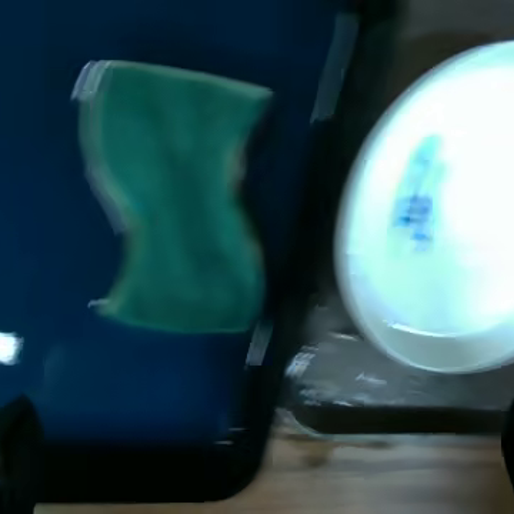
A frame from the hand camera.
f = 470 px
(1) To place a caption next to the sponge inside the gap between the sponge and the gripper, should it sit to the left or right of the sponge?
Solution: right
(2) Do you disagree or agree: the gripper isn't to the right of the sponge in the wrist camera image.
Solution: disagree
